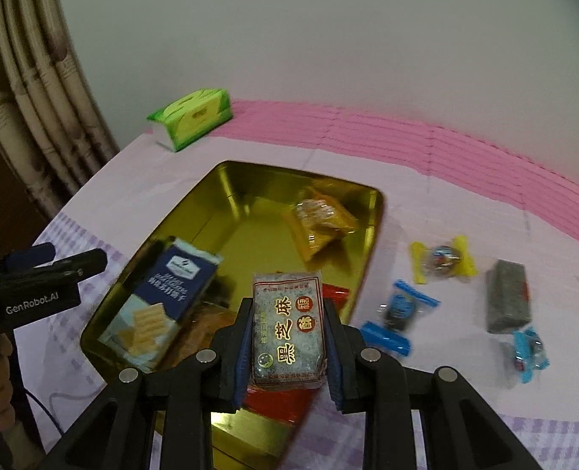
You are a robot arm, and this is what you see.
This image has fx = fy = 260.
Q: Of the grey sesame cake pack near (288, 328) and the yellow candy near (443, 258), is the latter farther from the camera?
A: Yes.
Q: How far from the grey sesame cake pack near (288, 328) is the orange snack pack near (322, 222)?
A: Approximately 0.129 m.
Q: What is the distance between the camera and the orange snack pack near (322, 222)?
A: Approximately 0.218 m.
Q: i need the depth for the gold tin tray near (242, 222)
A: Approximately 0.270 m.
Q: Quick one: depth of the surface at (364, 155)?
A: Approximately 0.325 m.
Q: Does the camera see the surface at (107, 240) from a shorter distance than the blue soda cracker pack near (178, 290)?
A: No.
